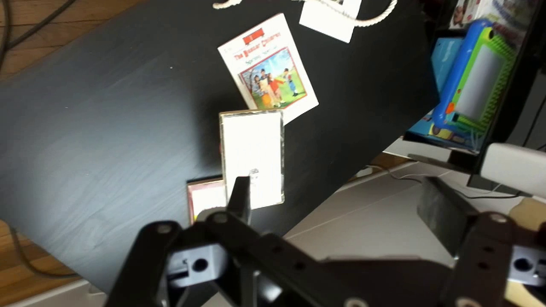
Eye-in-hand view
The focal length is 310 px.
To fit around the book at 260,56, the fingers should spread 0.134 m.
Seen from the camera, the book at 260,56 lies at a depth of 0.574 m.
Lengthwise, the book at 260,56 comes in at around 0.191 m.
